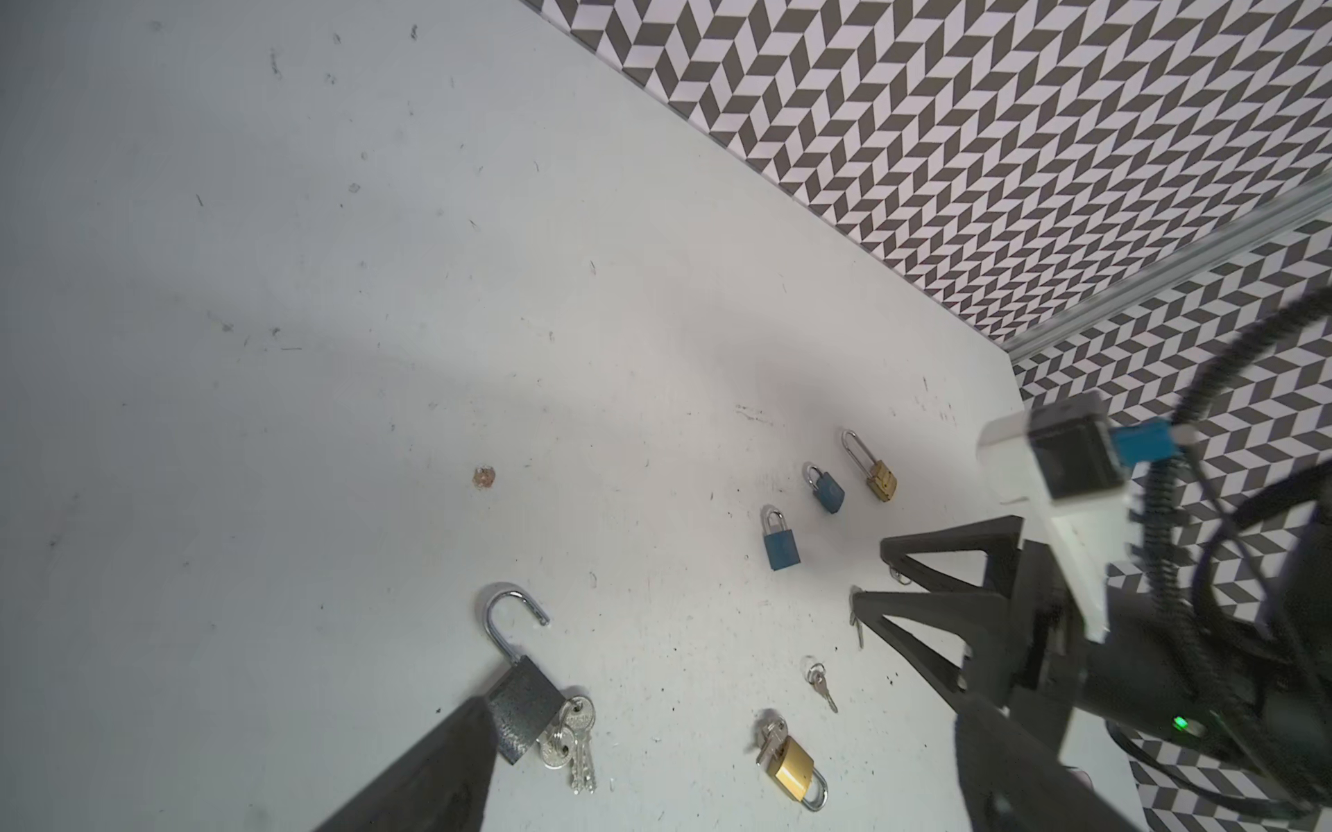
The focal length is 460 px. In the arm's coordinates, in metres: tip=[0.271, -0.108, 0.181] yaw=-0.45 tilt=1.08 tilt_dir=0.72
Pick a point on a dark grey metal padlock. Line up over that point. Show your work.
Dark grey metal padlock: at (522, 709)
Going straight down, the gripper lands at: (505, 722)
Gap right in the picture ≈ 0.005 m
Gap up in the picture ≈ 0.004 m
Picture right, in the arm's axes = (cos(yaw), sin(yaw)) = (cos(-0.45), sin(-0.45)) = (0.900, -0.435)
Picture up, in the arm's axes = (-sin(yaw), cos(yaw)) = (0.435, 0.900)
Move = gap right × picture right + gap up × picture up = 0.005 × (0.900, -0.435) + 0.004 × (0.435, 0.900) = (0.006, 0.001) m
Goal = tip + move = (0.271, -0.108) + (0.006, 0.001) = (0.277, -0.107) m
Distance to move = √(0.006² + 0.001²) = 0.006 m
Lined up to begin with (within 0.02 m)? 0.006 < 0.02, so yes
